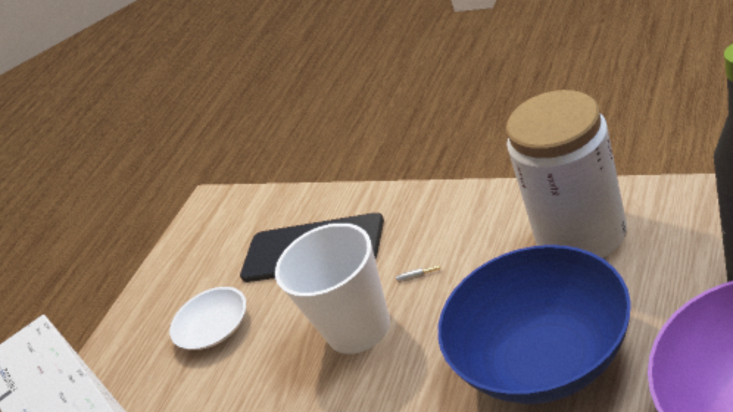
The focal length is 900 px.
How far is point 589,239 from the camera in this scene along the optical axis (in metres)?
0.812

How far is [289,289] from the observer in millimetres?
831

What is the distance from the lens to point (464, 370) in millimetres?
748

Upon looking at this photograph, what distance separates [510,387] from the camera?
29.61 inches

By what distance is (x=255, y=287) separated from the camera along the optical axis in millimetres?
979

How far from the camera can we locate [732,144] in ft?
2.150

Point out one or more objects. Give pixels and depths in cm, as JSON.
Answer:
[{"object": "bowl", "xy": [535, 322], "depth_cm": 79.9}]

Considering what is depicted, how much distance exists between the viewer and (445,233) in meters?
0.941

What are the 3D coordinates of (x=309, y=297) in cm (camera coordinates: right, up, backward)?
(-4.9, -8.1, -79.1)

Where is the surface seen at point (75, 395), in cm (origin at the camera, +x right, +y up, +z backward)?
(-18.9, -12.4, -60.2)

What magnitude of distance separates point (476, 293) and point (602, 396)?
0.146 m

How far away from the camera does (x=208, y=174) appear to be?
2733 millimetres
